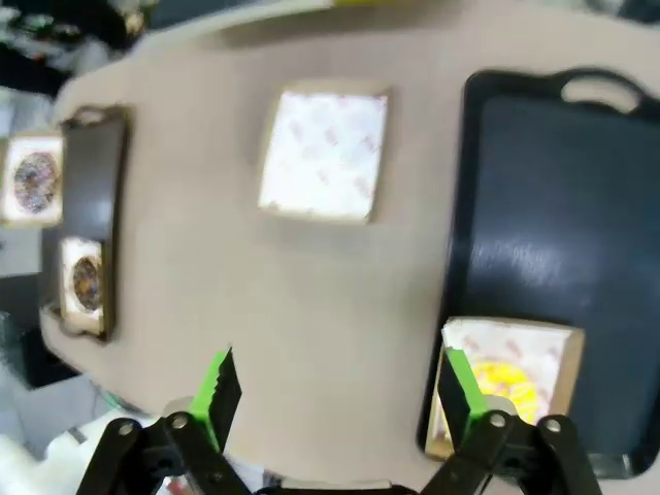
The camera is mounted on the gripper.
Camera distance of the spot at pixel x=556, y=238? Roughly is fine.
12 inches.
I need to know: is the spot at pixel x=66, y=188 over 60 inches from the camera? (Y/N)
N
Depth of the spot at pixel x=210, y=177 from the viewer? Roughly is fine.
Close to 18 inches.
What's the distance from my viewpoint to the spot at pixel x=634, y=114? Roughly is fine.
Maybe 10 inches.
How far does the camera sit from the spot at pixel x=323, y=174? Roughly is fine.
Somewhere near 16 inches.
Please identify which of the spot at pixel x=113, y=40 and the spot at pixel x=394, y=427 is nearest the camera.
It's the spot at pixel x=394, y=427.
